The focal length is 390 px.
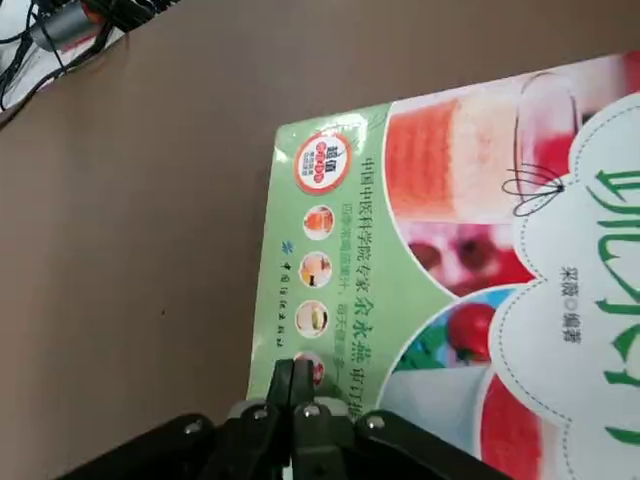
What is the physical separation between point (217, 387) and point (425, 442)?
17.9 cm

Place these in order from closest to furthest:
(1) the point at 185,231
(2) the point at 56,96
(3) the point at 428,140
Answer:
(3) the point at 428,140 → (1) the point at 185,231 → (2) the point at 56,96

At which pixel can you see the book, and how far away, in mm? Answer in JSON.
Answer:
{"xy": [435, 300], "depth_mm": 149}

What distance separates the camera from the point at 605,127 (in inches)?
5.33

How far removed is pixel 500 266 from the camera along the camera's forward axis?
0.14 metres

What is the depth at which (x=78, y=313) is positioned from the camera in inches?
12.73

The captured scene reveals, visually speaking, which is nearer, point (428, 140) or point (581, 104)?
point (581, 104)

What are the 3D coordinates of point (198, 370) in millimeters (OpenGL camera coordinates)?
(-80, -84, -252)

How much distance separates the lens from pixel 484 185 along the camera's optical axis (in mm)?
151

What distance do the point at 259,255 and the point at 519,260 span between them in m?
0.16

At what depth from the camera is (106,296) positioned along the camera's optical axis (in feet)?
1.03

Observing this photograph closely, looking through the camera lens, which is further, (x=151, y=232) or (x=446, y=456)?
(x=151, y=232)

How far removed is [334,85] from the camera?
25.8 cm

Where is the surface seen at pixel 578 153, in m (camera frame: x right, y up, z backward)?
(0.092, 0.032, -0.138)

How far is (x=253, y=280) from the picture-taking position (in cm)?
25.0

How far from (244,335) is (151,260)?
0.358ft

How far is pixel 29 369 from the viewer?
1.101ft

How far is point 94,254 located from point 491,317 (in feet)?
1.06
